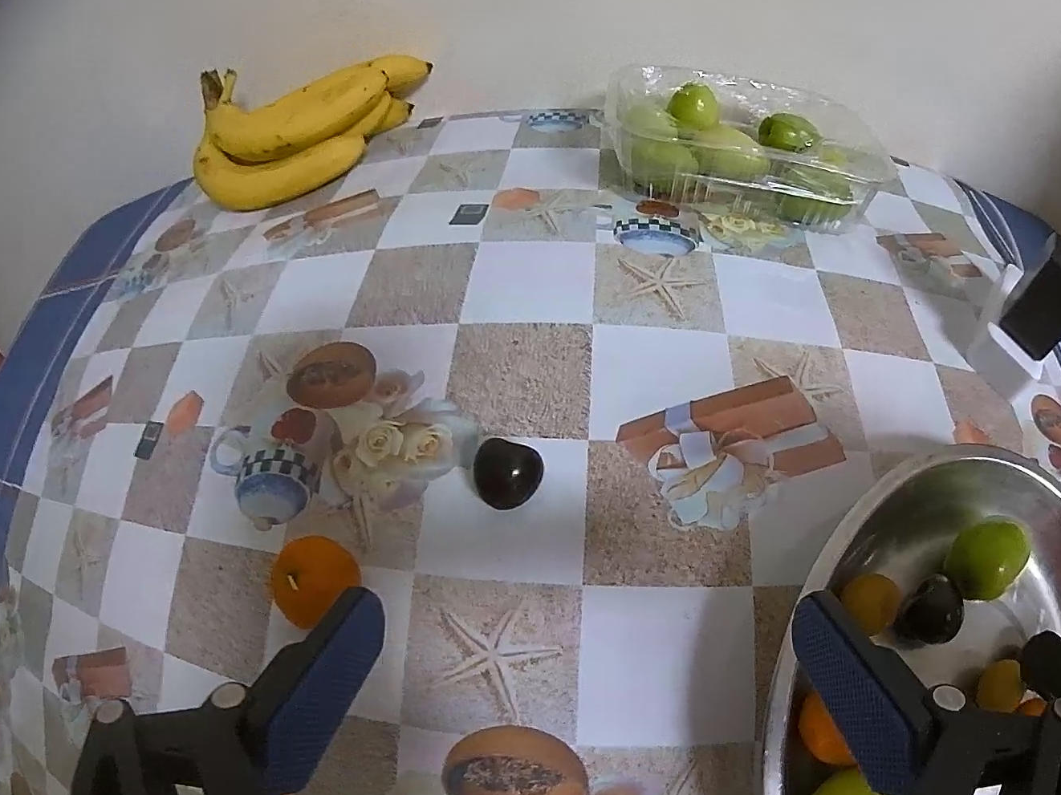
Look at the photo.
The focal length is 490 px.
- Would the dark round fruit near [506, 469] have to move rightward in the image to sit directly above or below the orange near [315, 570]?
= no
- Which side of the orange near [315, 570], left or right from the camera's view, can a gripper come in from sideways with no risk of bumping the dark round fruit near [506, 469]?
= left
